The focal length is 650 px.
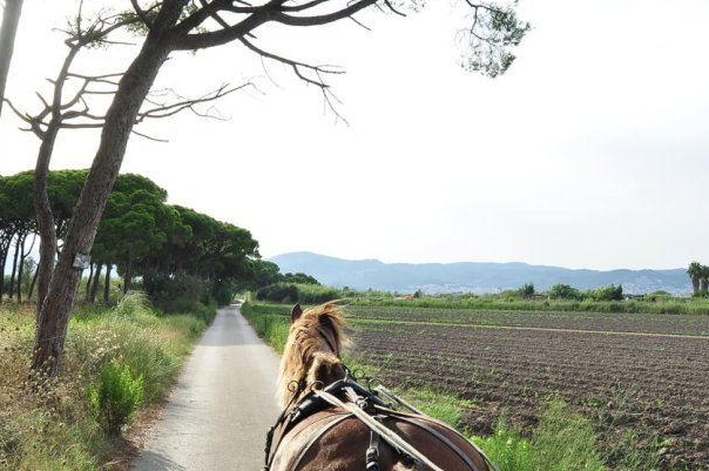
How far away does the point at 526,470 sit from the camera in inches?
208

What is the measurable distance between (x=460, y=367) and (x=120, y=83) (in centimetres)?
1304

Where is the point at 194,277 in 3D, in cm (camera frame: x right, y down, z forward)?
(-1088, 289, 4317)

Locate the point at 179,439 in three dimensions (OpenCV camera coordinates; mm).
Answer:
(-2298, 2676, 8192)

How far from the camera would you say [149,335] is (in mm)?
12959

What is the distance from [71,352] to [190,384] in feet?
11.1

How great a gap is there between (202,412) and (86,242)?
3432 mm

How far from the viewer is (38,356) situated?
8.05 m

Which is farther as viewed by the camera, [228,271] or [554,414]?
[228,271]

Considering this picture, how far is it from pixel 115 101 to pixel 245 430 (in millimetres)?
4791

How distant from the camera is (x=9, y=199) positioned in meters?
31.5

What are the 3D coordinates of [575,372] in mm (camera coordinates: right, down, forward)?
(6068, 3809, 18074)

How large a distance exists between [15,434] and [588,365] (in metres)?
18.0

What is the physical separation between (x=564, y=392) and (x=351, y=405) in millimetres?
12565

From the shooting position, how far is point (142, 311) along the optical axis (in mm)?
17373

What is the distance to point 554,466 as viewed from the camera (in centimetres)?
554

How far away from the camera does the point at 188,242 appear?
1791 inches

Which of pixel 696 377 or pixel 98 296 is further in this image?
pixel 98 296

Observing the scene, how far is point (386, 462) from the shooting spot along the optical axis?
2401 millimetres

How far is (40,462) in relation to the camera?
17.1 ft

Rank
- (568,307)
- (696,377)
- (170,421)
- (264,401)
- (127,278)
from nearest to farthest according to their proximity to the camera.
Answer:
(170,421) < (264,401) < (696,377) < (127,278) < (568,307)

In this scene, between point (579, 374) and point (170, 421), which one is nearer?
point (170, 421)

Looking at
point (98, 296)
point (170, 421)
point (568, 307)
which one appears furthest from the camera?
point (568, 307)
